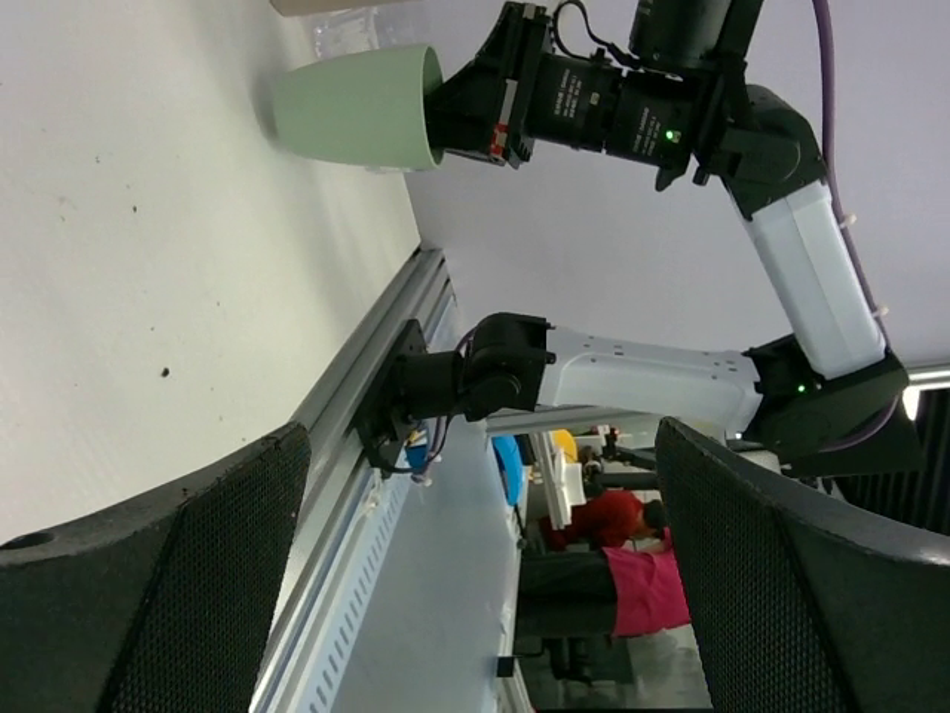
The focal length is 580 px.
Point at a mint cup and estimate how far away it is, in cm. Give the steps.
Location: (351, 107)
Opposite edges: (357, 54), (357, 164)
Size in pixels = 164 - 54 = 110 px
Physical size ≈ 7.0 cm
Distance = focal length · physical size / size in pixels = 580 · 7.0 / 110 = 36.9 cm
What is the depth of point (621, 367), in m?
0.505
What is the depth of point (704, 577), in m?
0.113
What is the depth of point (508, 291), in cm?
85.3
